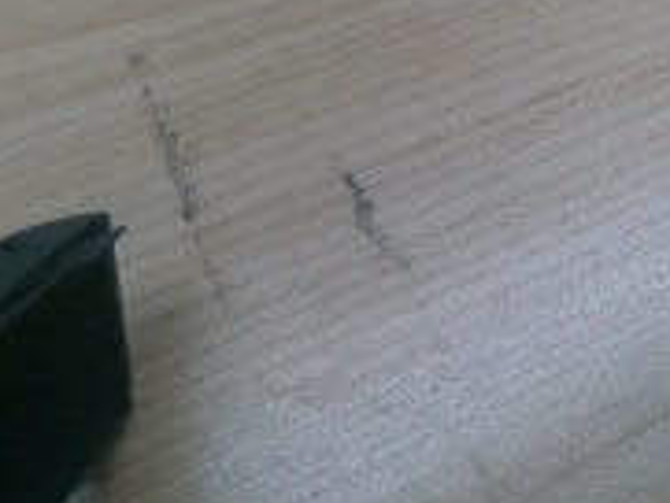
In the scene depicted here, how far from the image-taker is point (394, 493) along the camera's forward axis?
0.306 feet

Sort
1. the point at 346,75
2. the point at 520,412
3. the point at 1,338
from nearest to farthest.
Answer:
the point at 1,338, the point at 520,412, the point at 346,75

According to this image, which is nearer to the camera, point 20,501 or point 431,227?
point 20,501

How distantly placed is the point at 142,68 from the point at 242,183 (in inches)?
1.00

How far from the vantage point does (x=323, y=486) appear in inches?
3.73

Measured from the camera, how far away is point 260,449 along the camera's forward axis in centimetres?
9.7

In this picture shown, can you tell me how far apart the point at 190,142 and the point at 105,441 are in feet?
0.134

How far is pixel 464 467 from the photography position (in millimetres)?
93

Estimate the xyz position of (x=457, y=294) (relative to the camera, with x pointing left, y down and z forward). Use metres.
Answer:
(-0.016, 0.005, 0.101)

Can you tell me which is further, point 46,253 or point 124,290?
point 124,290

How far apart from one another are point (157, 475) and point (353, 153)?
1.86 inches

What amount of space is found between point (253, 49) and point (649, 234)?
6.2 centimetres

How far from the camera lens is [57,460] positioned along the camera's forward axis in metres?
0.078

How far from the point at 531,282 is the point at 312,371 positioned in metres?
0.029

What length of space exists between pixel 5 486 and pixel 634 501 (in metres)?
0.064

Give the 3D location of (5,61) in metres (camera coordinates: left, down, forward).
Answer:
(0.048, -0.028, 0.123)

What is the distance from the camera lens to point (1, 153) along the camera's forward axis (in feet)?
0.384

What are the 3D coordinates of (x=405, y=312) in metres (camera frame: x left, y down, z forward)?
(-0.009, 0.008, 0.101)

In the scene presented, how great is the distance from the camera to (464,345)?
0.324 ft

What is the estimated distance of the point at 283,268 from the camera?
0.346ft

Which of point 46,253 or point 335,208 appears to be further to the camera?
point 335,208

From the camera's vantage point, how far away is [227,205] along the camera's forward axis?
110 millimetres

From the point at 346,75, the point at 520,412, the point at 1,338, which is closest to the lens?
the point at 1,338
